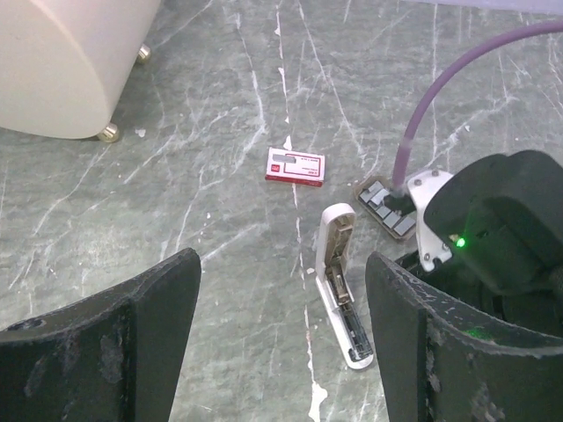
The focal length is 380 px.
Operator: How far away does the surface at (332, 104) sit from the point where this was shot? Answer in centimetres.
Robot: around 51.5 cm
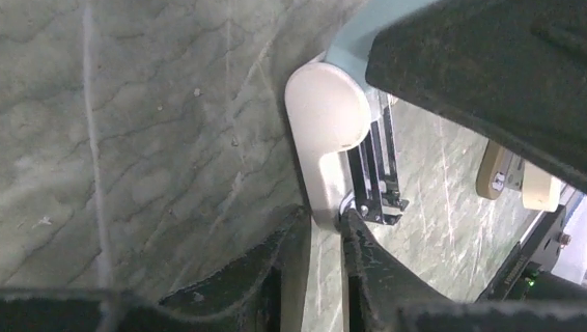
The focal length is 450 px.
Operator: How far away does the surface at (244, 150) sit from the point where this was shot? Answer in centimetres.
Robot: around 13.0 cm
